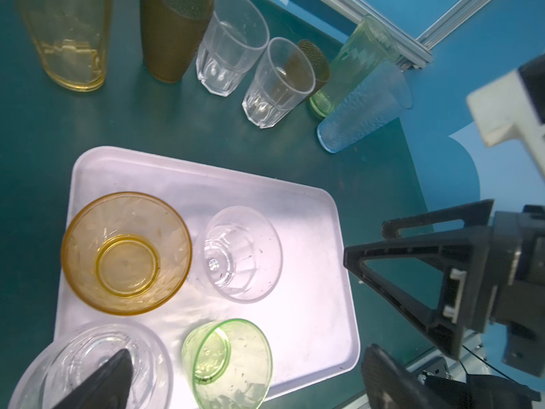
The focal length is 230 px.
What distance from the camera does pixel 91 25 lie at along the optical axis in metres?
0.20

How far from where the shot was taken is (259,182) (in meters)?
0.35

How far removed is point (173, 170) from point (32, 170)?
5.23 inches

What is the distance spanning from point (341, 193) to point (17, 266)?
0.46m

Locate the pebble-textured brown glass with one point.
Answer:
[172, 38]

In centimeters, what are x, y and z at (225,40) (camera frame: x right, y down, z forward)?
(-6.0, -18.5, 29.0)

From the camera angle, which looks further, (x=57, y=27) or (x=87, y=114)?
(x=87, y=114)

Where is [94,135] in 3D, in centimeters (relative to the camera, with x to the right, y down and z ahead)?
(-19.7, -7.1, 23.9)

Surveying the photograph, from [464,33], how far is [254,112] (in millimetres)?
681

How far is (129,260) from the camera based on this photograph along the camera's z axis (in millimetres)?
217

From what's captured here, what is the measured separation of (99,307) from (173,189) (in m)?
0.16

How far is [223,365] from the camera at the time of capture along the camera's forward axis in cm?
23.8

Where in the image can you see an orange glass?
(126, 253)

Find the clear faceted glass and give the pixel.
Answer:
(238,253)

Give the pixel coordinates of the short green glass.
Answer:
[227, 357]

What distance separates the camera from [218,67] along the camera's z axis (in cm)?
32.1

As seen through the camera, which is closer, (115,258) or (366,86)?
(115,258)

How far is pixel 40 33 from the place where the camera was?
187mm

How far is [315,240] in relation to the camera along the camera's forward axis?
1.253 feet

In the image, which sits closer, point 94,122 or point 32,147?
point 32,147

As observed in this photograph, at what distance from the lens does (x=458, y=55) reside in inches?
27.68
